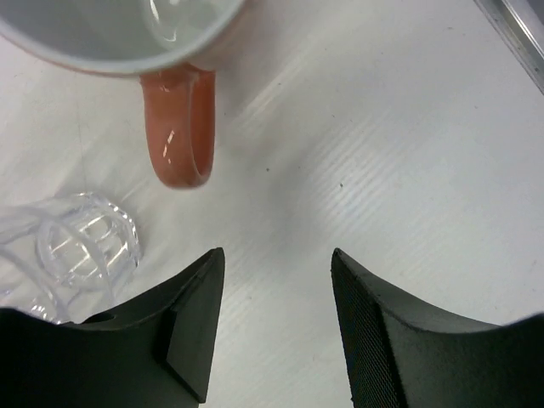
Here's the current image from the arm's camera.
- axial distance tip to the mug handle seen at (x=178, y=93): 0.012 m
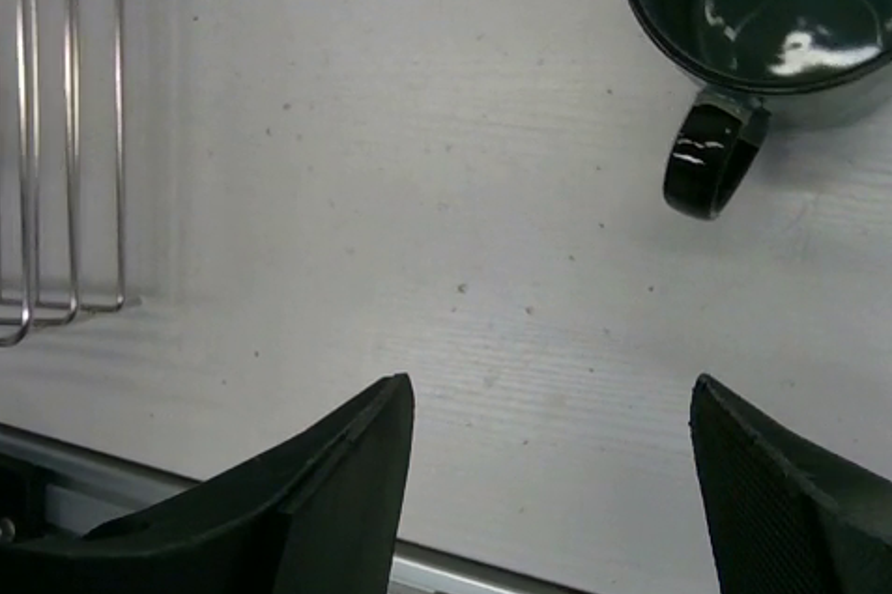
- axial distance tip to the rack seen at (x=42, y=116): 0.243 m
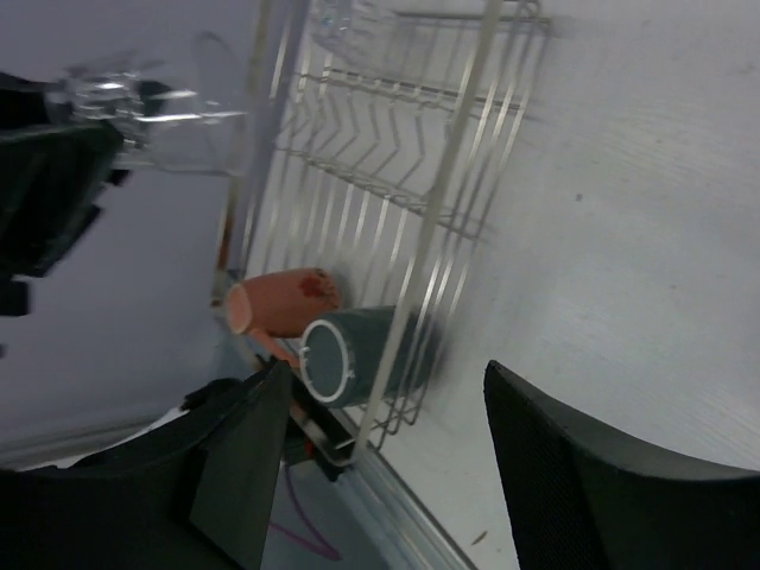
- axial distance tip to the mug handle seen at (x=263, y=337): 0.194 m
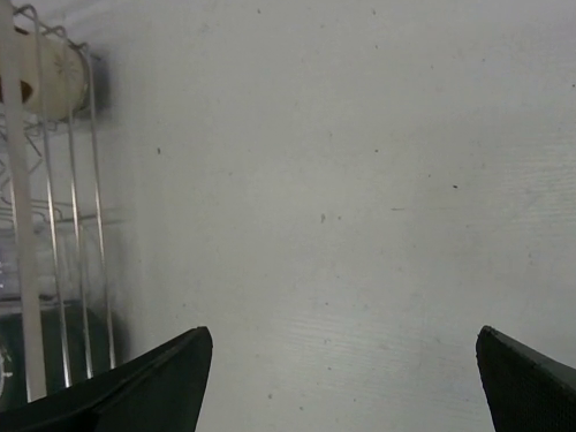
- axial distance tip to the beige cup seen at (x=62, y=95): 0.313 m
